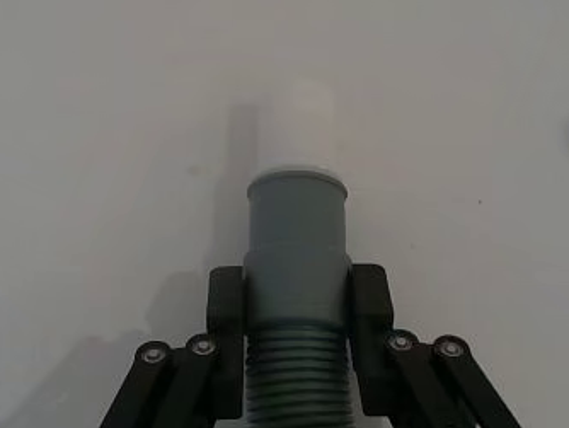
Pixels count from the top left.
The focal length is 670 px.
Checking: how far is point (21, 116) from my camera right now? In cm, please. Answer: 18.4 centimetres, roughly.
Quick one: depth of point (130, 79)? In cm, please. Answer: Estimated at 19.0 centimetres.
What's the depth to point (431, 195)? In cm, please. Answer: Close to 18.5 centimetres.
